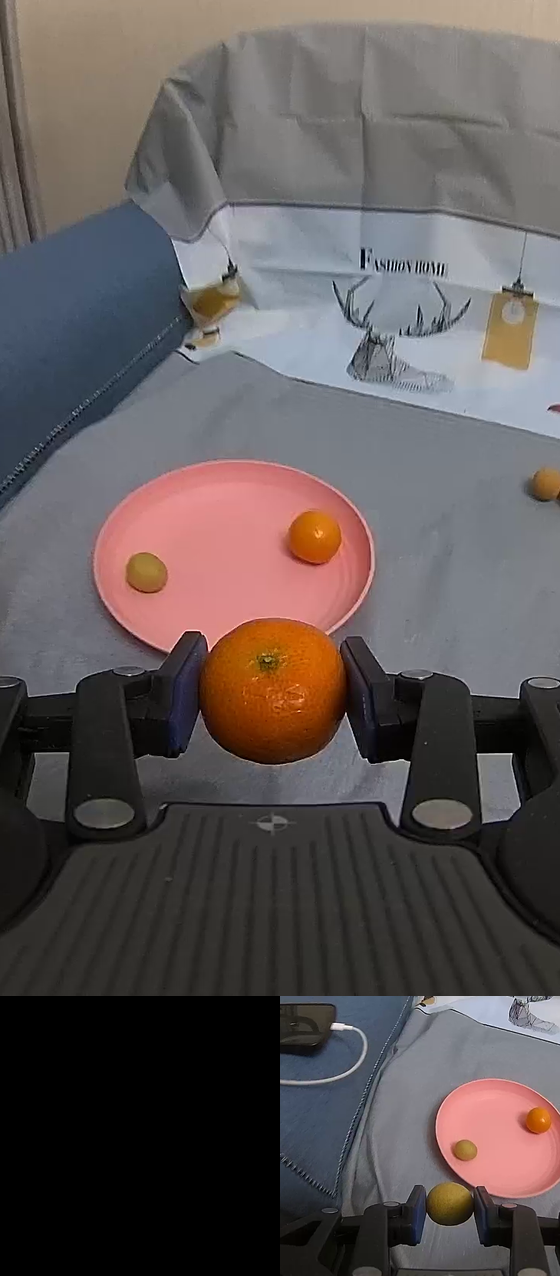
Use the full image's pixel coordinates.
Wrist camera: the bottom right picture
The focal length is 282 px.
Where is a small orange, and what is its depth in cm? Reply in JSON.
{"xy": [538, 1120], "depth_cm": 39.8}
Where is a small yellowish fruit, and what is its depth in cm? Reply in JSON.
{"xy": [465, 1150], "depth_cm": 36.5}
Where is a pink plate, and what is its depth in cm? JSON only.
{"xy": [499, 1176], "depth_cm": 36.7}
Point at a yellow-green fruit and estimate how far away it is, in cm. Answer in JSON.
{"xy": [449, 1203], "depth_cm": 12.7}
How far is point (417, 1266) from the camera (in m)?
0.29
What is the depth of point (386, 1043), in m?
0.45
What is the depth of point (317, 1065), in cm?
26.3
